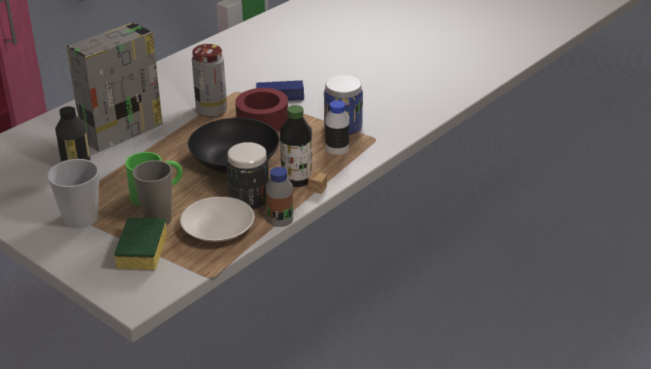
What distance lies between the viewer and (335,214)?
3.072 meters

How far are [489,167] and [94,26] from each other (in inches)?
70.82

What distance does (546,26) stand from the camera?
254.3 centimetres

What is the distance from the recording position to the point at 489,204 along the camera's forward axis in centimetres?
311.1

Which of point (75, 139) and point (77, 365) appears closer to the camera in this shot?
point (75, 139)

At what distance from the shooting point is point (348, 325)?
104.85 inches

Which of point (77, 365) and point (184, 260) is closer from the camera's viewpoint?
point (184, 260)

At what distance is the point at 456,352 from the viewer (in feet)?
8.460

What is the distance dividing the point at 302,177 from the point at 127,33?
45.8 cm

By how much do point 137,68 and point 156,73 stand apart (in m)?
0.050

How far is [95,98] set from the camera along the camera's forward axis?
200.7 cm

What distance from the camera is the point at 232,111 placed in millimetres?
2201

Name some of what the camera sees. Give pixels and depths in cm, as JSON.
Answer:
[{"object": "bowl", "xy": [217, 218], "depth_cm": 187.2}, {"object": "jar", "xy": [248, 174], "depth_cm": 185.2}]

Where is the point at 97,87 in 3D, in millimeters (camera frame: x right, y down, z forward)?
(-445, -189, 1999)

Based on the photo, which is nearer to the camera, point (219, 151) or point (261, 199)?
point (261, 199)

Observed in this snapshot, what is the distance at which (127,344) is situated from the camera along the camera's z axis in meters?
2.609

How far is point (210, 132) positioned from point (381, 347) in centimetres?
82.4

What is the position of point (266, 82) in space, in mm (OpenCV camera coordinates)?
(-129, -223, 2248)
